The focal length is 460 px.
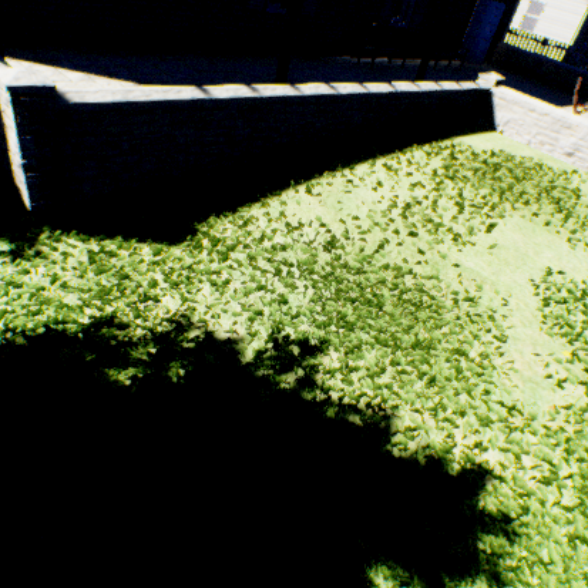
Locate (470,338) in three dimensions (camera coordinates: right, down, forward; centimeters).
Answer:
(194, 48, 491)

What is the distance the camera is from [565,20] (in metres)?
23.7

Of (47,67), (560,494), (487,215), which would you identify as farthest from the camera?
(47,67)

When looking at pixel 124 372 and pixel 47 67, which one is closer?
pixel 124 372

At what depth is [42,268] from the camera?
506 cm

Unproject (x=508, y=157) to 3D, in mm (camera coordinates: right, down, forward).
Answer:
(4450, -2828, 9220)

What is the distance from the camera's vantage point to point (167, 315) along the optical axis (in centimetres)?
477

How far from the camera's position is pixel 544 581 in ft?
10.4

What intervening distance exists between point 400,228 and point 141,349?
3.91 m

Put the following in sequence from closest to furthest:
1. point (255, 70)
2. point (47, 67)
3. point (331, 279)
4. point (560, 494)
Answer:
point (560, 494), point (331, 279), point (47, 67), point (255, 70)

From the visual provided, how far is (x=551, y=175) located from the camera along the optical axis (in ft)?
28.5

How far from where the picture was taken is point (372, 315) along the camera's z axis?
16.3 ft

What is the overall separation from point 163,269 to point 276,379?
1.94 m

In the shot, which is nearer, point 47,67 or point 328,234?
point 328,234

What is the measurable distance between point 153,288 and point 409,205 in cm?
394

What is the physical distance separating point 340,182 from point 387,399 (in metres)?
4.03

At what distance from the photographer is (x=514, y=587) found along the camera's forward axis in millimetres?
3162

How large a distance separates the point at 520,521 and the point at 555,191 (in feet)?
21.2

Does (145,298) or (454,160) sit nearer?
(145,298)

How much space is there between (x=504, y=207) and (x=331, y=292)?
13.0ft

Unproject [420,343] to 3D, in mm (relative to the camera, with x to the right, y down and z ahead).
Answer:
(1351, 523, 4779)

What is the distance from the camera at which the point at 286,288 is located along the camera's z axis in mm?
5225

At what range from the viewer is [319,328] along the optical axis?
4835 mm
